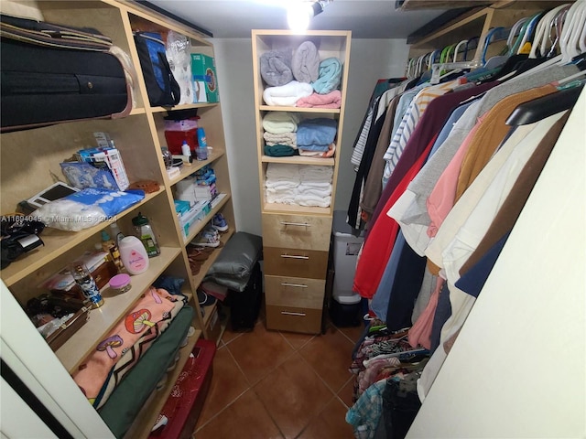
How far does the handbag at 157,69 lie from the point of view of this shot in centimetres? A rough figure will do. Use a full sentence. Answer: The distance between the camera and the handbag at 157,69 comes out to 114 cm.
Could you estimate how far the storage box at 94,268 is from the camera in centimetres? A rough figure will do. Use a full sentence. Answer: The distance from the camera to the storage box at 94,268 is 114 cm.
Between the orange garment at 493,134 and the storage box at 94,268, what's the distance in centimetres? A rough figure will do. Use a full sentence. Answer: The segment joining the orange garment at 493,134 and the storage box at 94,268 has a length of 141 cm.
